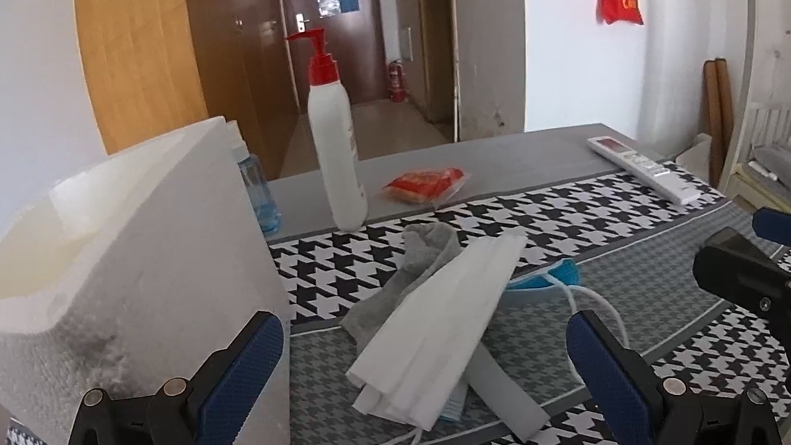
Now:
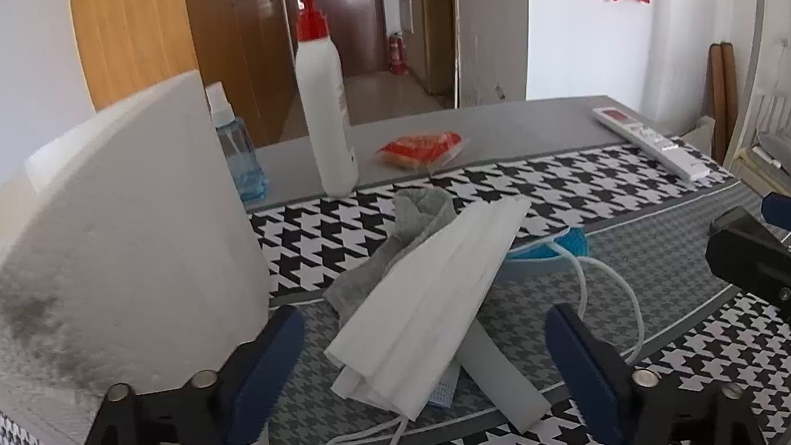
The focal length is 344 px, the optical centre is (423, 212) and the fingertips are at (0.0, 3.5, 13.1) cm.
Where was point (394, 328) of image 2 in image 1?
[409, 351]
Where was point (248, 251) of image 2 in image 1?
[270, 283]
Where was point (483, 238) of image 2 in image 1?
[486, 269]
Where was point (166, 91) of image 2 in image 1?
[198, 140]
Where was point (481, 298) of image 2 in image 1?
[485, 323]
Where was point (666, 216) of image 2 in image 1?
[658, 240]
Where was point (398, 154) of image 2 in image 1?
[404, 190]
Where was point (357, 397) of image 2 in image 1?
[376, 413]
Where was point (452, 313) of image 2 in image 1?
[460, 337]
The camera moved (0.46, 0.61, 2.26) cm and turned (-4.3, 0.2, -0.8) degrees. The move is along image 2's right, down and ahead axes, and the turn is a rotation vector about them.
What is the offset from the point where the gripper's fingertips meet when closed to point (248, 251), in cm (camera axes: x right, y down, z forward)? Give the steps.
Match in image 1: (270, 283)
Lens distortion: too large to triangulate
Estimated depth: about 20.1 cm
Right of the camera: about -11.3 cm
Down from the camera: about 2.5 cm
From the fingertips = (right, down, depth) - fingertips = (-11.3, 2.5, 20.1) - (0.0, 3.5, 13.1) = (-11.3, -1.0, 7.0) cm
Between the fingers? no
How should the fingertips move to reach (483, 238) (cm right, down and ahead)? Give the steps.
Match in image 1: (486, 269)
Lens distortion: small
With the camera's turn undone = (486, 269) rotated by (4.3, -0.2, 0.8) degrees = (484, 244)
Parallax in y = 244 - 238 = 6 px, too small to triangulate
Estimated depth: about 16.5 cm
Right of the camera = (x - centre x) * depth / focal length = (483 - 423) * 16.5 / 344 = 2.9 cm
Down from the camera = (y - centre y) * depth / focal length = (238 - 212) * 16.5 / 344 = 1.2 cm
From the fingertips = (right, down, depth) - fingertips = (2.9, 1.2, 16.5) - (0.0, 3.5, 13.1) = (2.9, -2.3, 3.4) cm
Between the fingers? no
